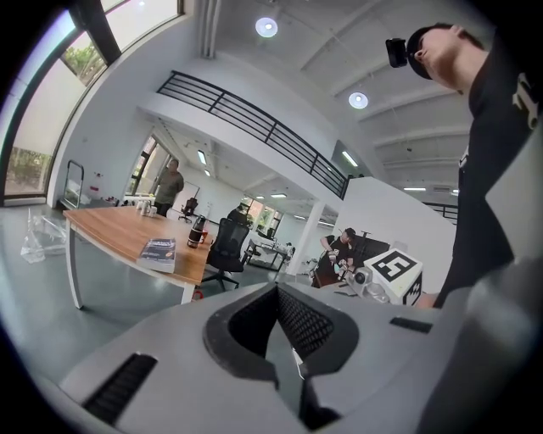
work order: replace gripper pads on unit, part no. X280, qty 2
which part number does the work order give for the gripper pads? part no. X280
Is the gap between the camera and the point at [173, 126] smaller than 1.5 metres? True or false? False.
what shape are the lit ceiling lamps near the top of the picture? they look round.
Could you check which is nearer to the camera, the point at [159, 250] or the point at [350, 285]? point at [350, 285]
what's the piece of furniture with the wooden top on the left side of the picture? a table
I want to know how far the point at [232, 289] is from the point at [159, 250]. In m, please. 1.56
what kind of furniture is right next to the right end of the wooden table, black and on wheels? chair
